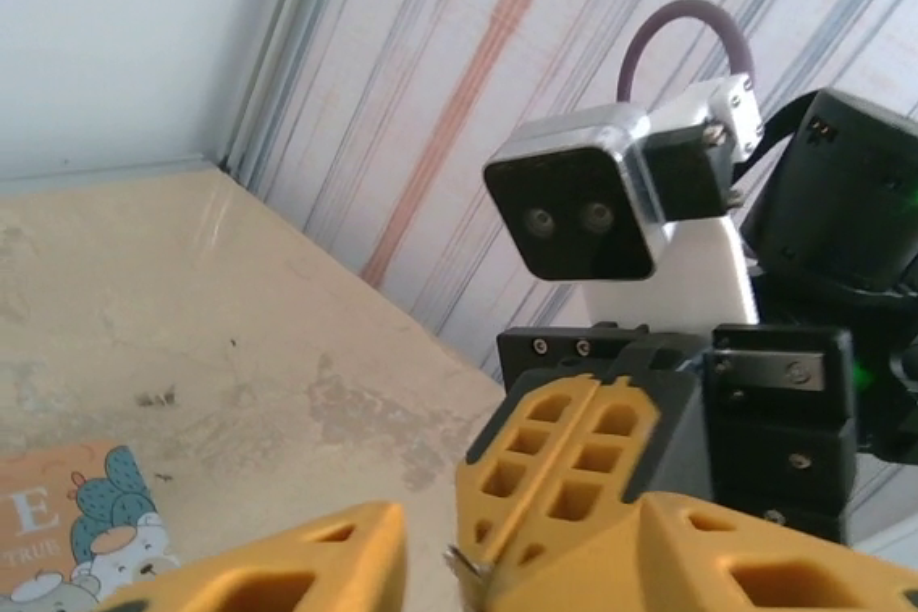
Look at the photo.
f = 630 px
The left/right displacement of the bear-printed box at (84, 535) relative to the tool tip is 220 millimetres left.
The remaining forward travel before the fingers are even with the bear-printed box is 161 millimetres.
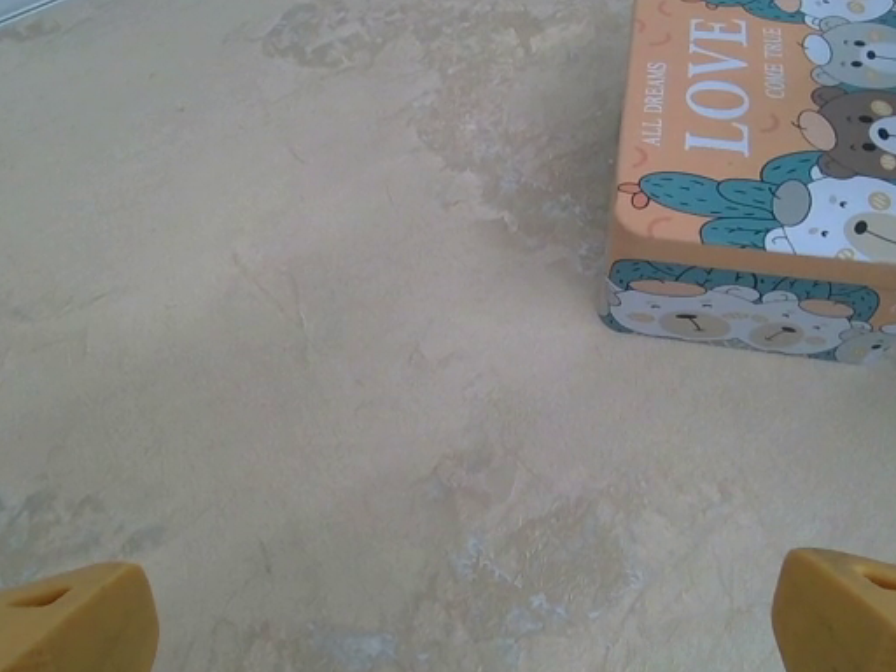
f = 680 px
The left/right displacement of the printed tin box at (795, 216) relative to the tool tip is 124 millimetres right.
The remaining forward travel before the fingers are even with the printed tin box is 174 millimetres.
